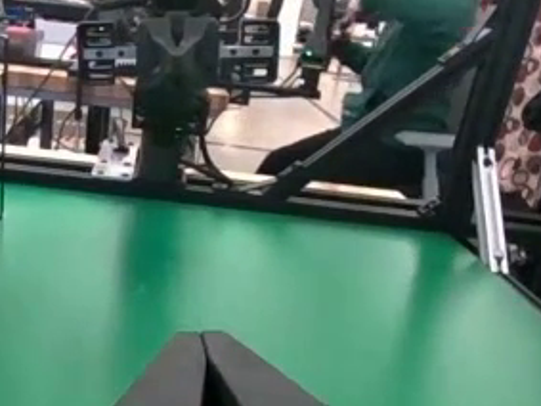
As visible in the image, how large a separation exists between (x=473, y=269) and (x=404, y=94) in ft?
0.688

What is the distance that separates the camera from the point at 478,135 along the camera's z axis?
76.7 cm

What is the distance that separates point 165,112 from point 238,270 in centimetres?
23.7

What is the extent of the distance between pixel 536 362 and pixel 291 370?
8.24 inches

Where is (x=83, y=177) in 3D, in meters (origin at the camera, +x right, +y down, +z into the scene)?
(-0.226, -0.032, 0.726)

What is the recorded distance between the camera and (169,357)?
0.293ft

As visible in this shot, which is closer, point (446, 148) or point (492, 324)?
point (492, 324)

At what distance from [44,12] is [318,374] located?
1800mm

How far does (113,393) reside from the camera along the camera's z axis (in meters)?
0.365

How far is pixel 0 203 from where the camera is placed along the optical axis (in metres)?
0.641

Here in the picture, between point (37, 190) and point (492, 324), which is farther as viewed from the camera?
point (37, 190)

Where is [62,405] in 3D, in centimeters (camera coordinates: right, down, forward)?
(-12.2, 11.9, 34.3)

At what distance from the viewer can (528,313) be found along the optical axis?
24.19 inches

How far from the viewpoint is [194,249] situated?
0.613m

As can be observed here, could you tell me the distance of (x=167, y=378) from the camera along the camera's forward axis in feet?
0.264

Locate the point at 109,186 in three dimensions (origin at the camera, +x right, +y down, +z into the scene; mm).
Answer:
(-196, -20, 736)

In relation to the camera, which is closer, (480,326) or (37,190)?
(480,326)

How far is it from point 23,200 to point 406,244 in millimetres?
435

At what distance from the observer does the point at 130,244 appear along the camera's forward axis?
59.5 centimetres

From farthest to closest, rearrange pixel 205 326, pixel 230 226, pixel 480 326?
pixel 230 226
pixel 480 326
pixel 205 326

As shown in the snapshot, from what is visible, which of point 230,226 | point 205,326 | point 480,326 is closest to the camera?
point 205,326

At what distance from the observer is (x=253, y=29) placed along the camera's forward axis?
58.3cm

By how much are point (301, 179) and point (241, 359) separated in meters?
0.689
